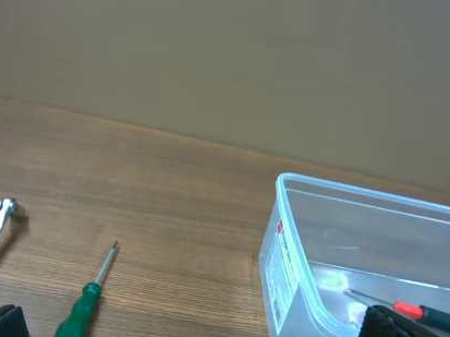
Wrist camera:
To reach the green screwdriver at (x=71, y=332), the container at (x=390, y=245) would have to move horizontally in the image, toward the left.
Along the image's vertical axis, the green screwdriver at (x=71, y=332) is displaced from the container at (x=390, y=245) in this direction: down.
the green screwdriver at (x=71, y=332) is the destination; in depth from the camera, the container at (x=390, y=245) goes closer
